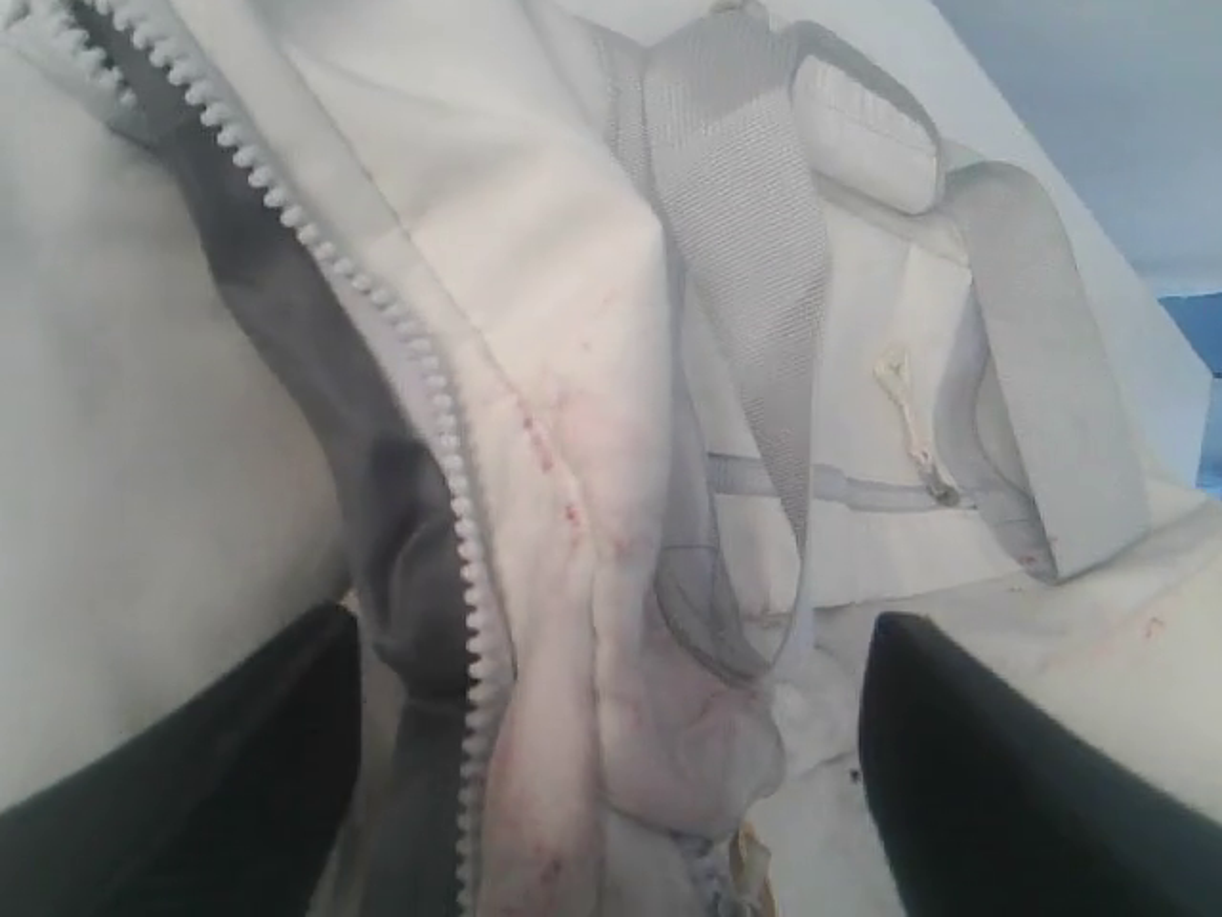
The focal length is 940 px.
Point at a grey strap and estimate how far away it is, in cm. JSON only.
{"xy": [1045, 342], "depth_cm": 36.7}
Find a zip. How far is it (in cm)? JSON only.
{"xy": [184, 67], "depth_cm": 14.1}
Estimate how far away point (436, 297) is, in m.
0.16
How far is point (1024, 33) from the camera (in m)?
0.46
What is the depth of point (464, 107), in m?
0.17
